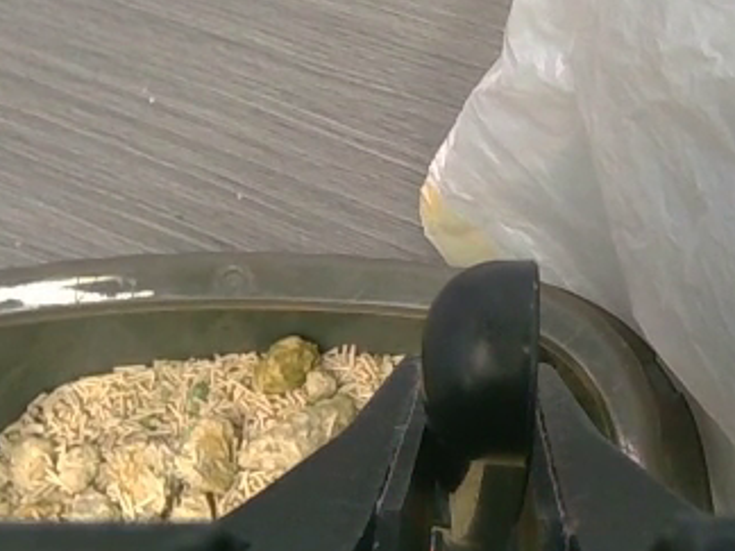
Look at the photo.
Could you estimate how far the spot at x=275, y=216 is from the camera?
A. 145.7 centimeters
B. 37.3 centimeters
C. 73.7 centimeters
B.

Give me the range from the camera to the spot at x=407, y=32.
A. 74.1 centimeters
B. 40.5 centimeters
B.

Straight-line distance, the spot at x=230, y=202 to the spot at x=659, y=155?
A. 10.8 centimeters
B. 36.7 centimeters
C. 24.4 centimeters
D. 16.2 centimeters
C.

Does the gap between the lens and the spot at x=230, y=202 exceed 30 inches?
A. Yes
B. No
B.

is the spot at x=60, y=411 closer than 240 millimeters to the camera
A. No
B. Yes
A.

